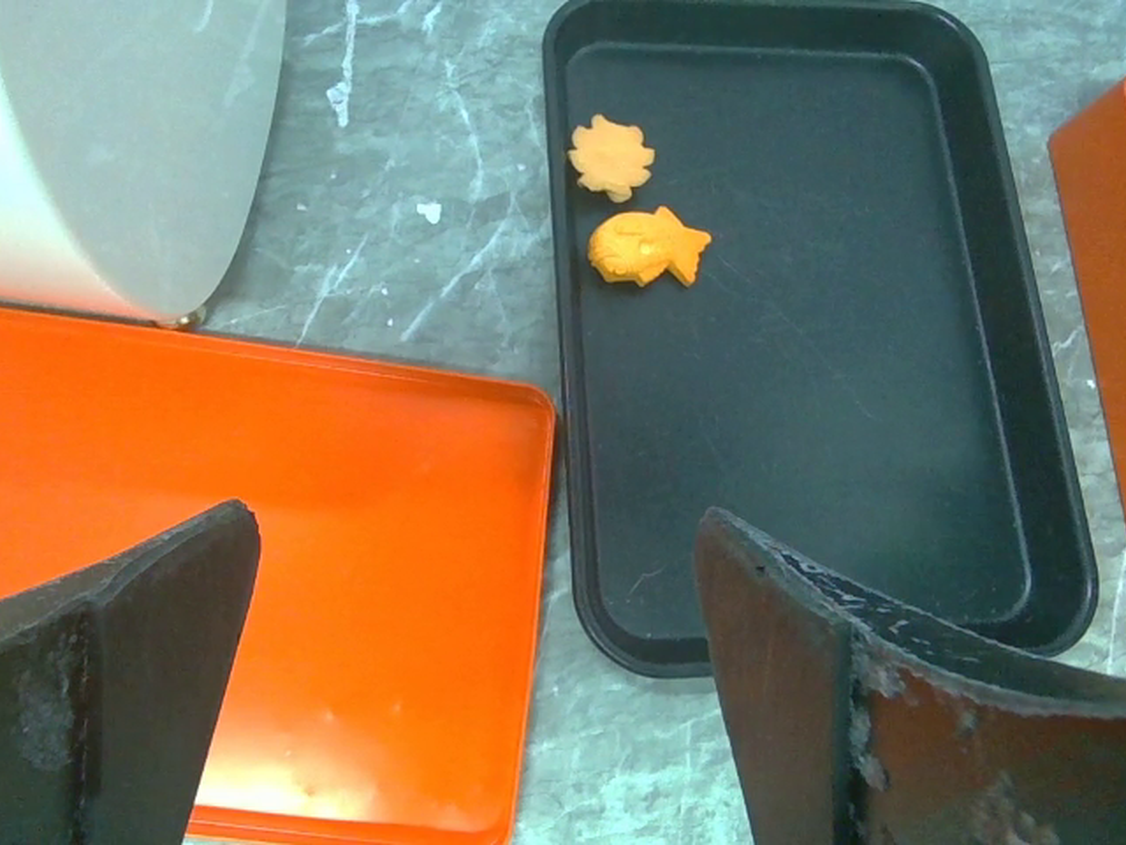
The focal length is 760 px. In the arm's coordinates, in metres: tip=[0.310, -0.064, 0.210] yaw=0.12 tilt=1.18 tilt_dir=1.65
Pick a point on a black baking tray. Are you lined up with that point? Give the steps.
Black baking tray: pixel (818, 395)
Where the gripper would land if lowered straight down: (441, 591)
Error right in the image ≈ 0.182 m
Error up in the image ≈ 0.098 m
Image right, in the arm's axes = (cos(yaw), sin(yaw)) = (cos(0.12), sin(0.12)) = (0.993, 0.120)
Image up, in the arm's axes = (-sin(yaw), cos(yaw)) = (-0.120, 0.993)
Move = error right × image right + error up × image up = 0.182 × (0.993, 0.120) + 0.098 × (-0.120, 0.993) = (0.169, 0.119) m
Target = tip + move = (0.310, -0.064) + (0.169, 0.119) = (0.479, 0.055) m
Length of the move = √(0.169² + 0.119²) = 0.207 m
Lined up (within 0.02 m)? 0.207 ≥ 0.02, so no
